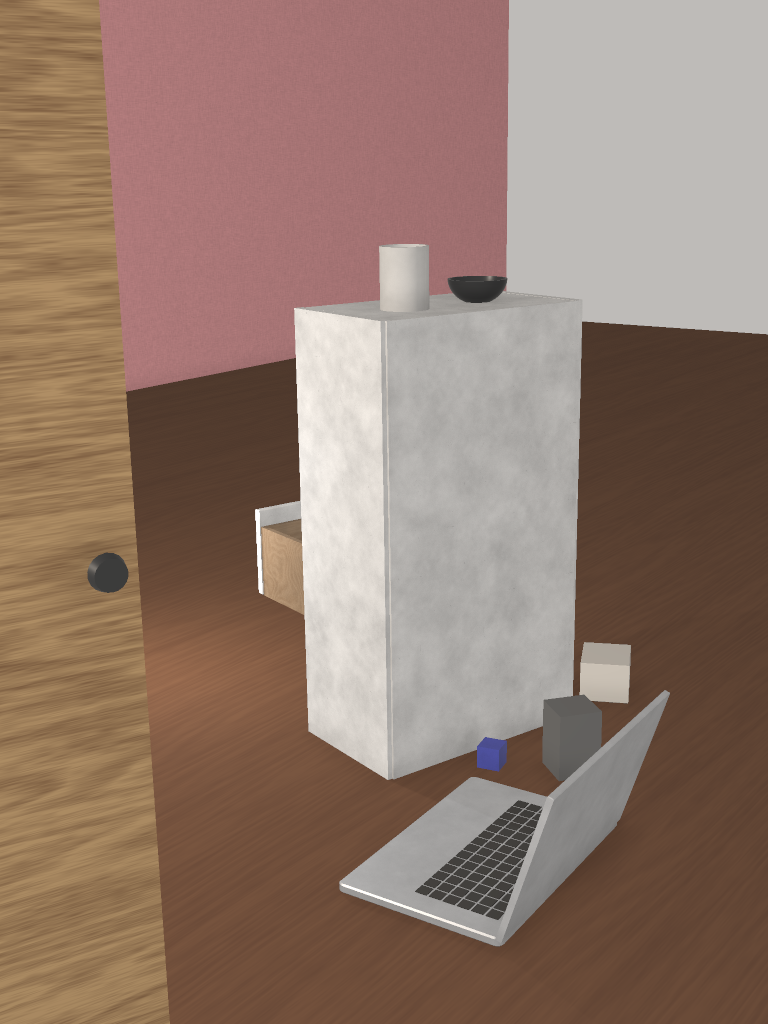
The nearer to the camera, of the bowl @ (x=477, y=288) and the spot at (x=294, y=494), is the bowl @ (x=477, y=288).
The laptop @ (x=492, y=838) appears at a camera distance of 1.6 meters.
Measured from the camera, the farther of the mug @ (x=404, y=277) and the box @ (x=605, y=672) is the box.
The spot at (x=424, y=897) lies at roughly 1.5 meters from the camera.
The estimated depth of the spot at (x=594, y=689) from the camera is 2.1 meters.
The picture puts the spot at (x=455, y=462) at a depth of 1.8 meters.
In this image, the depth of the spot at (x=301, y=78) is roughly 5.4 meters.
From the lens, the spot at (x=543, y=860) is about 1.4 meters away.
